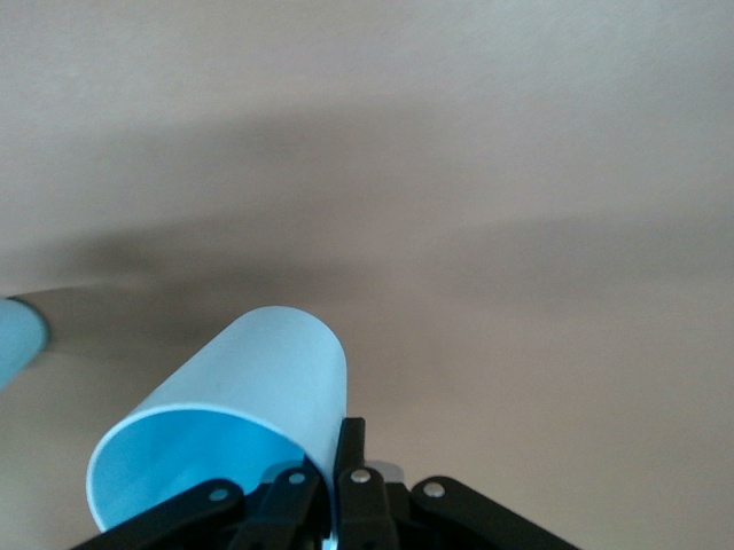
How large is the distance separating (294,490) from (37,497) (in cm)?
54.7

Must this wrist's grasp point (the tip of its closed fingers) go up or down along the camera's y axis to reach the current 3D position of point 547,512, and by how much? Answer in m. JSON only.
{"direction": "down", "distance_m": 0.172}

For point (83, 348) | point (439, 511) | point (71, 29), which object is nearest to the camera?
point (439, 511)

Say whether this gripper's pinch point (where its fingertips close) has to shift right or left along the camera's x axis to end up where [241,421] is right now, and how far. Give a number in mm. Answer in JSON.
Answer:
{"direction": "left", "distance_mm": 47}

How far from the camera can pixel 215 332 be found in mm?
375

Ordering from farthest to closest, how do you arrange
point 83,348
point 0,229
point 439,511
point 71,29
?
point 83,348, point 0,229, point 71,29, point 439,511

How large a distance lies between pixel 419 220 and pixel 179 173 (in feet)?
0.58

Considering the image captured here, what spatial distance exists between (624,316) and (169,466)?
0.32m

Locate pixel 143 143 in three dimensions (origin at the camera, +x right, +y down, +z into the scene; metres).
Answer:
(-0.160, -0.094, 0.312)

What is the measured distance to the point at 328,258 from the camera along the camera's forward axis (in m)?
0.34

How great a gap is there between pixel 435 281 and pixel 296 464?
7.41 inches

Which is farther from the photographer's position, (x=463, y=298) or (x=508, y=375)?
(x=508, y=375)

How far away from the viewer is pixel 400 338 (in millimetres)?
362

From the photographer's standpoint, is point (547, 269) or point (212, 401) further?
point (547, 269)

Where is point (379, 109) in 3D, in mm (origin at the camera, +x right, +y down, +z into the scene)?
(6, -109, 289)

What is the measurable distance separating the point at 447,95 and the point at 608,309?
200mm

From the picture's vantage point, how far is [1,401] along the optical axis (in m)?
0.43

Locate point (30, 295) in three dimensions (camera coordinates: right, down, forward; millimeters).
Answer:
(-289, 16, 375)

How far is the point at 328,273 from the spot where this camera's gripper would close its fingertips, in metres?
0.19

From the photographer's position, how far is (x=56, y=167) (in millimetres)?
325

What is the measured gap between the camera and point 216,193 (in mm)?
323

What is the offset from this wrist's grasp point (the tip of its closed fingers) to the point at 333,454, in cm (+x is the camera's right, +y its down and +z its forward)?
(0.0, -0.5, -2.8)

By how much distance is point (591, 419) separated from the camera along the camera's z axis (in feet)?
1.25

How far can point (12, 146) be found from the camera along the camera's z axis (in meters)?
0.32

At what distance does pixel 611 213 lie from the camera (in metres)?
0.30

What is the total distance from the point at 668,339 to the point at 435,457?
0.724 ft

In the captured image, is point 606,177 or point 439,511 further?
point 606,177
